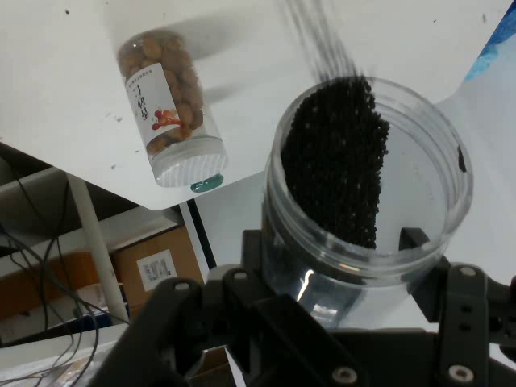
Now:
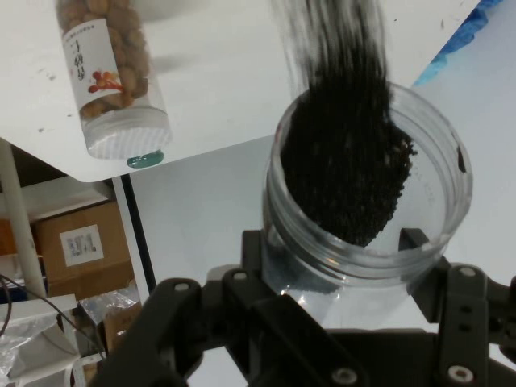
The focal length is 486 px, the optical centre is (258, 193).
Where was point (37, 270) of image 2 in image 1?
[119, 297]
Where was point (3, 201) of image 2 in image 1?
[83, 235]
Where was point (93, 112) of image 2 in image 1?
[158, 146]
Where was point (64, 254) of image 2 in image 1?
[141, 280]
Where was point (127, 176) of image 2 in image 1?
[193, 200]
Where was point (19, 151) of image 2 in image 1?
[95, 188]
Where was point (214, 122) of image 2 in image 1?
[267, 141]
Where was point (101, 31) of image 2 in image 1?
[158, 74]
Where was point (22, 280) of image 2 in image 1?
[106, 308]
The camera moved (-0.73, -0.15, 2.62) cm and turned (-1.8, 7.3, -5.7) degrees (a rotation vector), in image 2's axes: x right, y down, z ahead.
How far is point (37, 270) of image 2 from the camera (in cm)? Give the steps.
In image 1: (119, 297)
Lens distortion: small
Without the rotation = (119, 297) rotated by (1.8, -7.3, 5.7) degrees = (41, 268)
Shift in x = 41 - 37 = 4 px, too small to triangulate
Estimated depth: about 120.0 cm
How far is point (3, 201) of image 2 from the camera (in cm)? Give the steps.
In image 1: (83, 235)
Lens distortion: small
Without the rotation = (83, 235) rotated by (1.8, -7.3, 5.7) degrees = (7, 200)
Shift in x = 7 - 3 = 4 px, too small to triangulate
Estimated depth: about 124.9 cm
